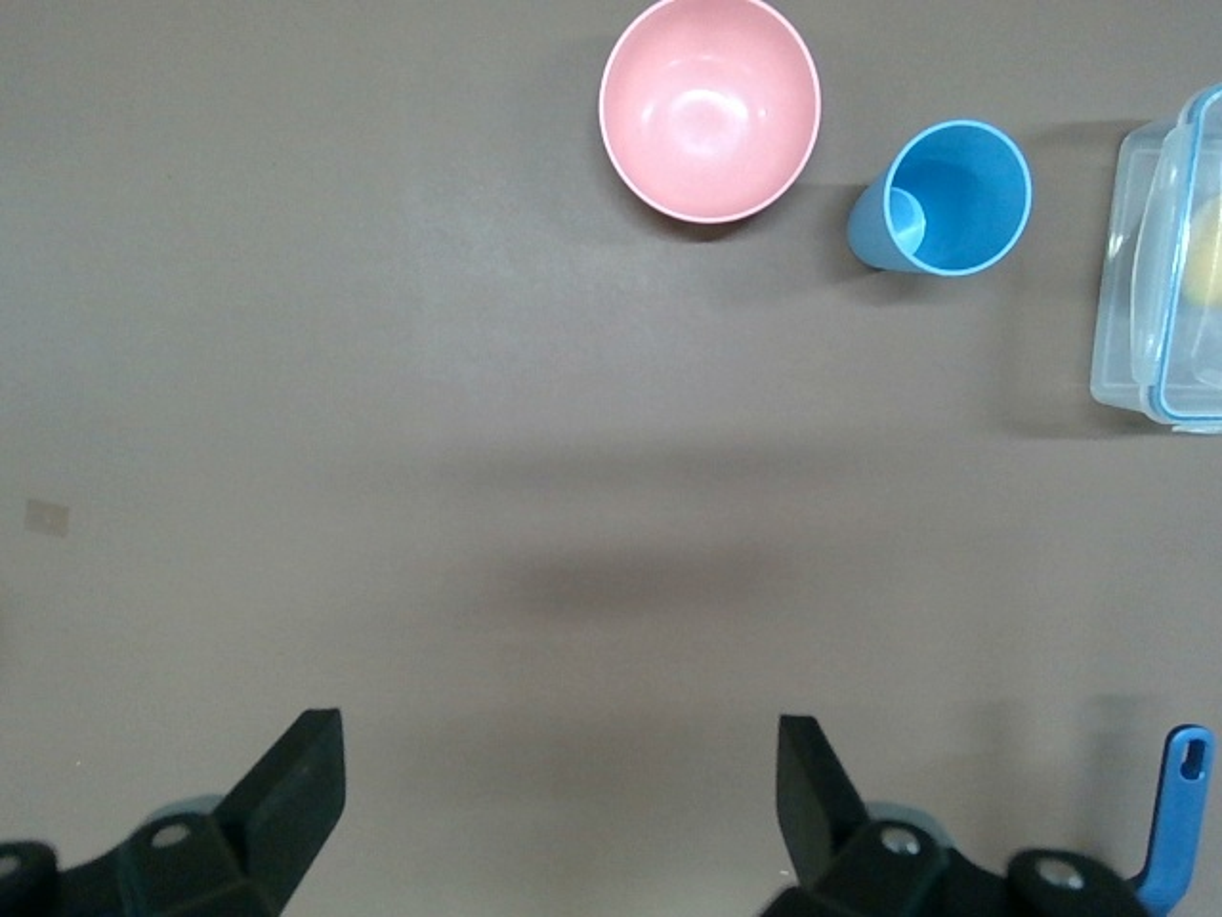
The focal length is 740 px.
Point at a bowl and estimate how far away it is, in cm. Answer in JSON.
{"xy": [711, 106], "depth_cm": 48.0}
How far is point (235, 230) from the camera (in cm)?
50.3
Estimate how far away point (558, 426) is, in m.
0.528
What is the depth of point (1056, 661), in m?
0.564
